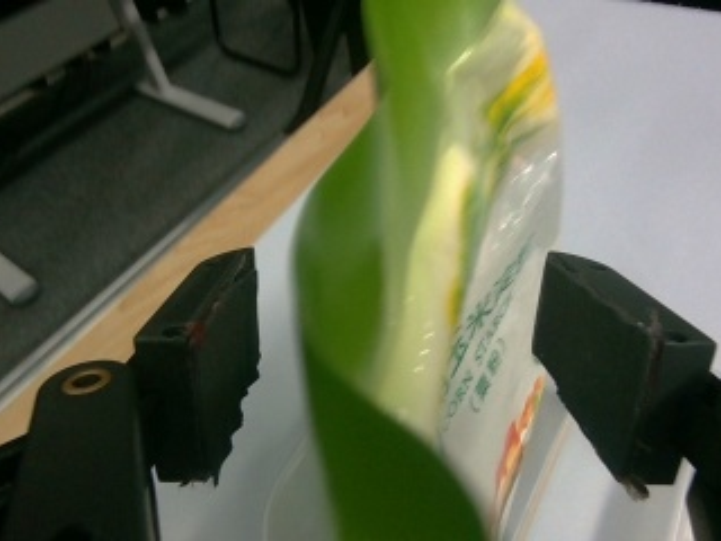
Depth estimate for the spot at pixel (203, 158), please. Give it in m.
1.45
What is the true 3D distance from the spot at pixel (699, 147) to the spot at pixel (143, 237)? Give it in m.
1.24
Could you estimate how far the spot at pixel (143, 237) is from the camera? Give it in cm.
128
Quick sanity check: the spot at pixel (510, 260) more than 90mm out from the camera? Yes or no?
yes
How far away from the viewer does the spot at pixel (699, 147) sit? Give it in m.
0.33
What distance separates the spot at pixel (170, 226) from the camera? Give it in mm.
1298
